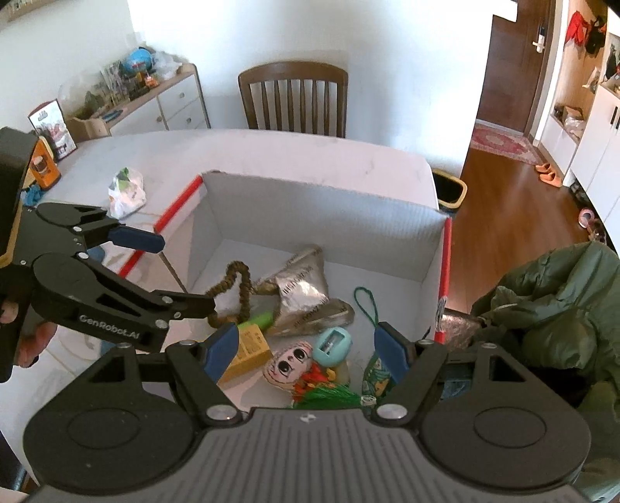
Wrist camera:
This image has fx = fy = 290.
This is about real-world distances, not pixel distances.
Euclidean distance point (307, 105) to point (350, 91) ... 7.8 inches
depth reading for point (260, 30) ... 36.9 inches
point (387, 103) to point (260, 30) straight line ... 24.9 inches
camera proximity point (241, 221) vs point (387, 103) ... Point (241, 221)
